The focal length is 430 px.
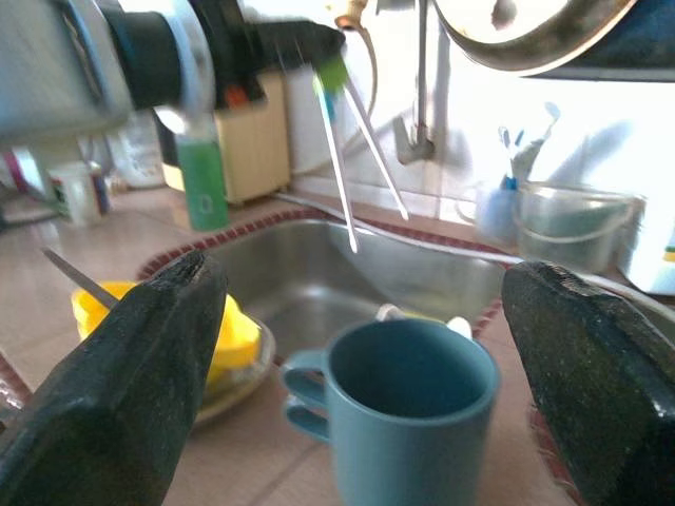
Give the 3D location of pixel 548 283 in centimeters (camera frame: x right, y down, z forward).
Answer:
(4.1, 0.7, 8.2)

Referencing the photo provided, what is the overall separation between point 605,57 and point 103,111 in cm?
49.9

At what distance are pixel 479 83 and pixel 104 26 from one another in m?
0.528

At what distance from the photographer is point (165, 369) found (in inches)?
2.56

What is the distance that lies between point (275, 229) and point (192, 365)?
64.8 cm

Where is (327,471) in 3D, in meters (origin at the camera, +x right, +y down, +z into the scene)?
(-0.006, 0.139, 0.261)

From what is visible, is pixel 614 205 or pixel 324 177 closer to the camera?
pixel 614 205

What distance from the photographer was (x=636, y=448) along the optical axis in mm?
58

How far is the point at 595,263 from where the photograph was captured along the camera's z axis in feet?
1.533

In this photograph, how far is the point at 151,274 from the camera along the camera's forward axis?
0.539 m

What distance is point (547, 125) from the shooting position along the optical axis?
473mm

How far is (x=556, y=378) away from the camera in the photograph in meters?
0.078

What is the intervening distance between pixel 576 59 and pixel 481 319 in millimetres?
312

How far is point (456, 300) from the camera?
609 mm

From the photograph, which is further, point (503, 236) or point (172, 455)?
point (503, 236)

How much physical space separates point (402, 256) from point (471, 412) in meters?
0.473

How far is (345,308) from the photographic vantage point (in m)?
0.728

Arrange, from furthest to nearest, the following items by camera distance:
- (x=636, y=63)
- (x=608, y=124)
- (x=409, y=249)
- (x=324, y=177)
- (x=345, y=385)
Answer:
1. (x=324, y=177)
2. (x=409, y=249)
3. (x=608, y=124)
4. (x=636, y=63)
5. (x=345, y=385)

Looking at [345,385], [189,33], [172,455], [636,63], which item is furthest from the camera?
[636,63]

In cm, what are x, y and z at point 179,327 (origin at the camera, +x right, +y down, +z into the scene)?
(-2.6, 1.3, 7.0)

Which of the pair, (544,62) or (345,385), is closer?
(345,385)

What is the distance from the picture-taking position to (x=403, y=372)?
25.1 cm

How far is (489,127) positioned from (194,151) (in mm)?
426
